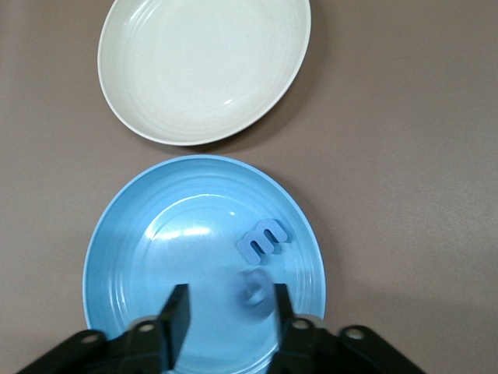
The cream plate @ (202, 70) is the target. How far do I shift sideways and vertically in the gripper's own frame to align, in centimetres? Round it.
left: 3 centimetres; up: 15 centimetres
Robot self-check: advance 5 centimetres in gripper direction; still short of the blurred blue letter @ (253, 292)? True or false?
true
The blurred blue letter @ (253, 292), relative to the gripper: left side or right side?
right
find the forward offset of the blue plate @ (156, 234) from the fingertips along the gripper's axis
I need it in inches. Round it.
4 inches
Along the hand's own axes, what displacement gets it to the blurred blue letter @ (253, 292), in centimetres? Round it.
right: 1 centimetre; down: 3 centimetres; forward: 6 centimetres
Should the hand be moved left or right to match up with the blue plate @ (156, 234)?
left
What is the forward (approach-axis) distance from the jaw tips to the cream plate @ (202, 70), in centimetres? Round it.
13 centimetres
